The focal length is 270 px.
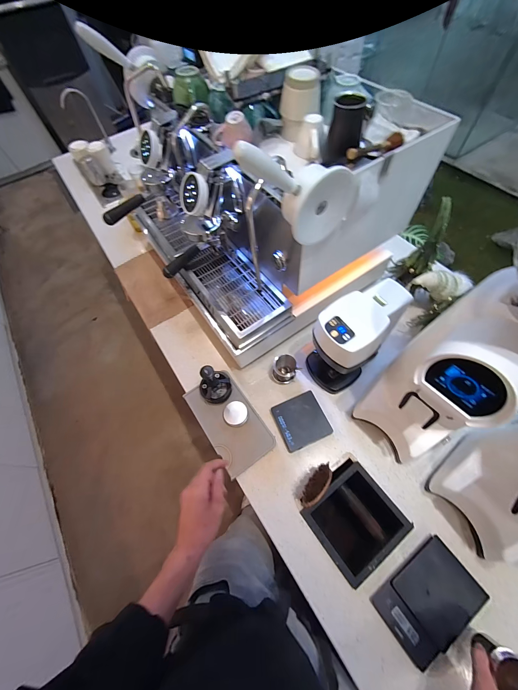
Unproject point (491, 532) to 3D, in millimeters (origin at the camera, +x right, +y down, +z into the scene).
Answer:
(451, 365, 516)

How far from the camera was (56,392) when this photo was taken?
155.8 centimetres

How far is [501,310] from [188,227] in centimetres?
60.7

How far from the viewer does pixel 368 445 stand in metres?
0.657

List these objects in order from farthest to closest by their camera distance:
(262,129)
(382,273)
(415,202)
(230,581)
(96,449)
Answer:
(96,449) → (382,273) → (415,202) → (262,129) → (230,581)

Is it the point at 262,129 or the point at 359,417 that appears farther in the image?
the point at 359,417

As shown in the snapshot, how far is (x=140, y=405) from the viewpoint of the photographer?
60.36 inches

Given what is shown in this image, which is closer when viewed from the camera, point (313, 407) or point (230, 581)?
point (230, 581)

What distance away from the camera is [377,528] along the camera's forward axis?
585 mm

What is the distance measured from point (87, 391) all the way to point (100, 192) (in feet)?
3.527

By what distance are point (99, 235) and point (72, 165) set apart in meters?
0.562

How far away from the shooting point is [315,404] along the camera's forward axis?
69.2cm

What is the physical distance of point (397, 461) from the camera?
0.632 meters

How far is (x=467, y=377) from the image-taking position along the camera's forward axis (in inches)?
14.59

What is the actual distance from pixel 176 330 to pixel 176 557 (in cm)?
59.6

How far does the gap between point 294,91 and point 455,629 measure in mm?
1052

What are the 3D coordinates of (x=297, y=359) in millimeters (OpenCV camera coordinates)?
(116, 43, 790)

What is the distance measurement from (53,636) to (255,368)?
1158 millimetres

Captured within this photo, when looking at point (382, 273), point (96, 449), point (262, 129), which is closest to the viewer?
point (262, 129)

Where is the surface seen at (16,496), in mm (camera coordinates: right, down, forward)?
(-1103, 691, 1209)

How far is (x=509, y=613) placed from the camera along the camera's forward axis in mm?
495

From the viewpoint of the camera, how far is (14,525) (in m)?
1.146

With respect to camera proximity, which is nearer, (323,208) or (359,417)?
(323,208)
